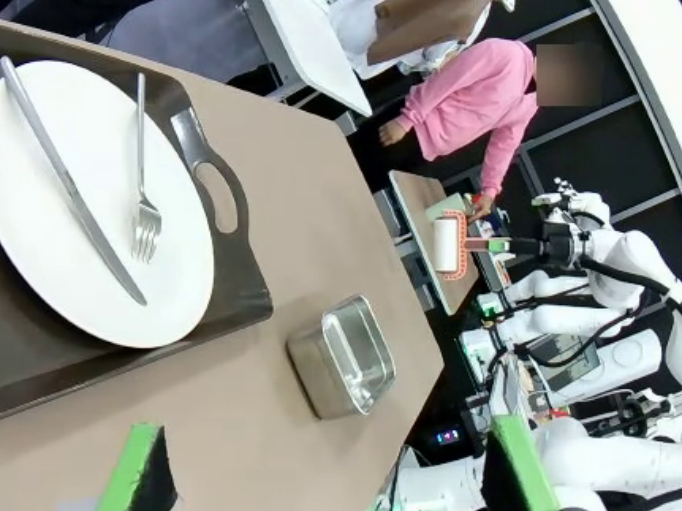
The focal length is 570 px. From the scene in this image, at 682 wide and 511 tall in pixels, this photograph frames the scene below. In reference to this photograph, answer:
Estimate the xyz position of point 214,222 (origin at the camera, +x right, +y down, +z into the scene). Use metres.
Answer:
(-0.134, -0.036, 0.601)

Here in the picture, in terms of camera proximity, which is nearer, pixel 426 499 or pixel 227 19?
pixel 426 499

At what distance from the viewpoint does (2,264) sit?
0.334 m

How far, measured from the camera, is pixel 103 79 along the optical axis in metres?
0.477

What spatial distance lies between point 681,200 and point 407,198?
277.6 centimetres

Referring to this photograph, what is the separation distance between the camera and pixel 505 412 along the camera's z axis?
2.265 meters

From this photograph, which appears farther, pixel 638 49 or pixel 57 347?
pixel 638 49

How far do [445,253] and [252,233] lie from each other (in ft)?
1.669

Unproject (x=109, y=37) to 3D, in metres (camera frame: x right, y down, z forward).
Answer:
(-0.918, -0.885, 2.070)

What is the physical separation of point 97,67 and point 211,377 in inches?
12.15

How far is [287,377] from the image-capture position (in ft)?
2.029

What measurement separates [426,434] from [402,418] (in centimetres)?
216.2

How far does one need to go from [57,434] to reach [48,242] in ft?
0.432

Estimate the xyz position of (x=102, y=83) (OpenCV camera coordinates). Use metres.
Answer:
(-0.215, -0.158, 0.474)

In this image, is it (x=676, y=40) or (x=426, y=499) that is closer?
(x=426, y=499)

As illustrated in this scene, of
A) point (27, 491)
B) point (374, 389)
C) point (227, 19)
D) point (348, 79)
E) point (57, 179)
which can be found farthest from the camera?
point (227, 19)

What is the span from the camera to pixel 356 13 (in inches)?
77.43

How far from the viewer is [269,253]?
703 mm

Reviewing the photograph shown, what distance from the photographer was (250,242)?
0.668 meters

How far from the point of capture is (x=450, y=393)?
100.14 inches

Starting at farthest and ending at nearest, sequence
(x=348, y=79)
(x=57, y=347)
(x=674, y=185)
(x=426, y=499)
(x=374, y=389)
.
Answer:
(x=674, y=185)
(x=348, y=79)
(x=426, y=499)
(x=374, y=389)
(x=57, y=347)

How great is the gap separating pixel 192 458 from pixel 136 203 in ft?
0.727

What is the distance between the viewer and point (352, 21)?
6.464 feet
